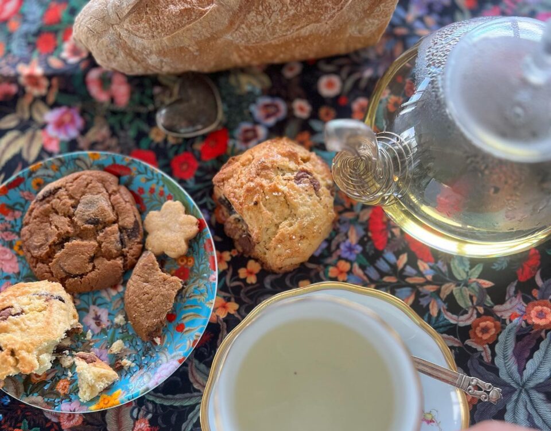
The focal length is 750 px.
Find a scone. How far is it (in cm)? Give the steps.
Pixel: (276, 202)
Edges: (262, 142), (292, 269)
Span in the image = √((292 - 262)² + (269 - 142)²) = 130 px
Real span ≈ 7.8 cm
Depth = focal length × real span / span in the image = 750 × 7.8 / 130 = 45.0 cm
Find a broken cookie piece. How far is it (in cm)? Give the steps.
Pixel: (150, 296)
Edges: (146, 340), (152, 253)
Span in the image = √((152 - 146)² + (340 - 253)²) = 87 px
Real span ≈ 5.2 cm
Depth = focal length × real span / span in the image = 750 × 5.2 / 87 = 44.8 cm
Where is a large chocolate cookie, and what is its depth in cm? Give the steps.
Pixel: (83, 231)
Edges: (35, 273), (129, 192)
Span in the image = √((129 - 35)² + (273 - 192)²) = 124 px
Real span ≈ 7.5 cm
Depth = focal length × real span / span in the image = 750 × 7.5 / 124 = 45.4 cm
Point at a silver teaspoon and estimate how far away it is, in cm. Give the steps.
Pixel: (460, 380)
Edges: (411, 358), (501, 397)
Span in the image = √((501 - 411)² + (397 - 358)²) = 98 px
Real span ≈ 5.5 cm
Depth = focal length × real span / span in the image = 750 × 5.5 / 98 = 42.1 cm
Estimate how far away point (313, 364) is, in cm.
41.3
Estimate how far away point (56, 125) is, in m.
0.504
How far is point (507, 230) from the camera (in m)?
0.404
